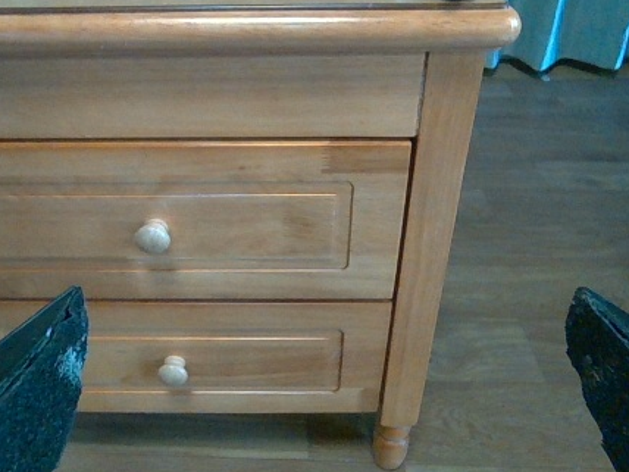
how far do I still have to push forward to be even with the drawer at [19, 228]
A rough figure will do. 29 centimetres.
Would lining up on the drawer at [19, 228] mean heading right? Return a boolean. False
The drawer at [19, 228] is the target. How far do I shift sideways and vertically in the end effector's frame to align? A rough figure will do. 20 centimetres to the left, 19 centimetres down.
